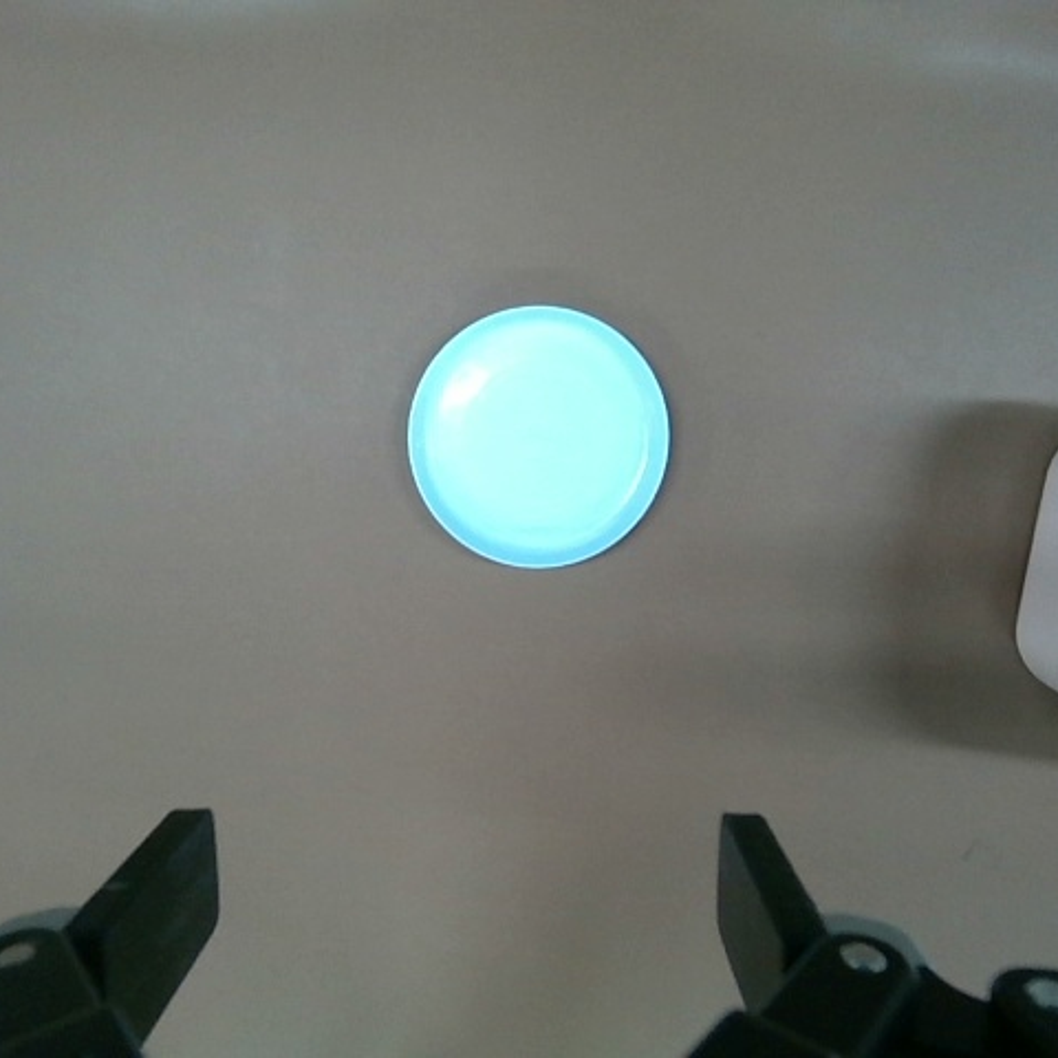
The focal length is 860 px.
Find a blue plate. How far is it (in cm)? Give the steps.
Location: (541, 437)
Edges: (408, 437), (671, 437)
Span in pixels = 671 - 408 = 263 px
Real span ~ 18.7 cm
Distance from the camera = focal length * real span / span in pixels = 860 * 18.7 / 263 = 61.1 cm
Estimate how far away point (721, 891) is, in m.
0.154
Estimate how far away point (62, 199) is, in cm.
62.2
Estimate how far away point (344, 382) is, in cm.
62.8
